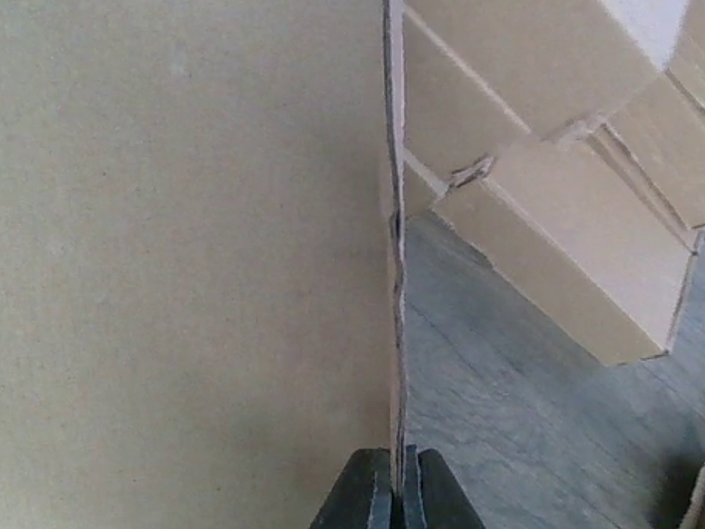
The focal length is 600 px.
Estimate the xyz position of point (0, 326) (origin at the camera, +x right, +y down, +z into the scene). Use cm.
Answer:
(-14.5, 2.6, 25.4)

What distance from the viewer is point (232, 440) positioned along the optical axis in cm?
28.6

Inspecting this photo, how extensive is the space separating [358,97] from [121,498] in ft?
0.69

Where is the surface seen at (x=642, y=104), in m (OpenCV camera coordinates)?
(0.196, -0.108, 0.395)

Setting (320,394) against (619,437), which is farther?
(619,437)

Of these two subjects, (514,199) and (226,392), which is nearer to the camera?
(226,392)

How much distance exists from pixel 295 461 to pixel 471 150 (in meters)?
0.17

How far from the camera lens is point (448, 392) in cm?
35.4

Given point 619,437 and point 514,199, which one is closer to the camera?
point 514,199

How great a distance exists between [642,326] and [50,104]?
0.36 metres

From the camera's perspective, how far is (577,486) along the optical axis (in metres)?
0.38

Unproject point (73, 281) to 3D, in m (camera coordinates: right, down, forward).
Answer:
(-0.124, 0.008, 0.273)

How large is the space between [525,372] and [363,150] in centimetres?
18.2

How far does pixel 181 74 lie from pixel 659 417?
15.99 inches

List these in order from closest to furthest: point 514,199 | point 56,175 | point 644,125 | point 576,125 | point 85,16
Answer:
1. point 576,125
2. point 56,175
3. point 85,16
4. point 514,199
5. point 644,125

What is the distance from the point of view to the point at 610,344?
0.40m

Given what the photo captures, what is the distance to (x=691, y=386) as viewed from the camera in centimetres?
47.0

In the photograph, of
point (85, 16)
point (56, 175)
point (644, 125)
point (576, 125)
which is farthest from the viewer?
point (644, 125)

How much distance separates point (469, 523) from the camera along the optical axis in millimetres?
68

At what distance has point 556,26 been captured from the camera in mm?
220

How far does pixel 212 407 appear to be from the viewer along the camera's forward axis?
0.29 meters

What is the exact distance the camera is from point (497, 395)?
37.1cm

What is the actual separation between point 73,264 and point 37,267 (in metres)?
0.01
